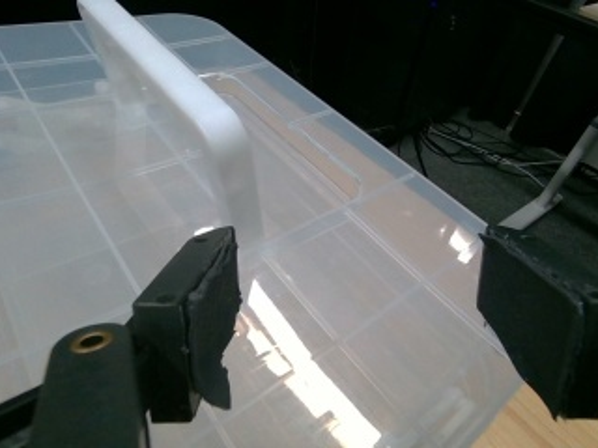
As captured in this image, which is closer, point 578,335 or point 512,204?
point 578,335

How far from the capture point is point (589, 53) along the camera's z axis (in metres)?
1.53

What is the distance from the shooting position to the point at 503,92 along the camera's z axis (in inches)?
73.70

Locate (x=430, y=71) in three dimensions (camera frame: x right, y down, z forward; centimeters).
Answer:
(51.1, -59.0, 153.9)

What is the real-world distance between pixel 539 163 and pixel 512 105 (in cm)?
33.2

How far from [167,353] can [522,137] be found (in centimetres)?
216.4

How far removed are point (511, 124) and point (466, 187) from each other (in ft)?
1.95

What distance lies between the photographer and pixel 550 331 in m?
0.07

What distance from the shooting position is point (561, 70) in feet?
5.34

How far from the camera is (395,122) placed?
162.5 cm

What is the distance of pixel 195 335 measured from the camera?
0.07 m

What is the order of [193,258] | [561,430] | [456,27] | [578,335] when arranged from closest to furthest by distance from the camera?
1. [578,335]
2. [193,258]
3. [561,430]
4. [456,27]

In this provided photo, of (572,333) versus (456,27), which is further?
(456,27)

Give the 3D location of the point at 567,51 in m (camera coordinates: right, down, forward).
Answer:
(1.097, -0.708, 1.584)

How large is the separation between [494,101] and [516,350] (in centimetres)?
215.1

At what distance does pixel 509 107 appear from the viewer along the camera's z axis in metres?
1.89

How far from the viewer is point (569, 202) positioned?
160.5cm

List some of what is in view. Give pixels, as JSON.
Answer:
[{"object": "box lid", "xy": [70, 187]}]
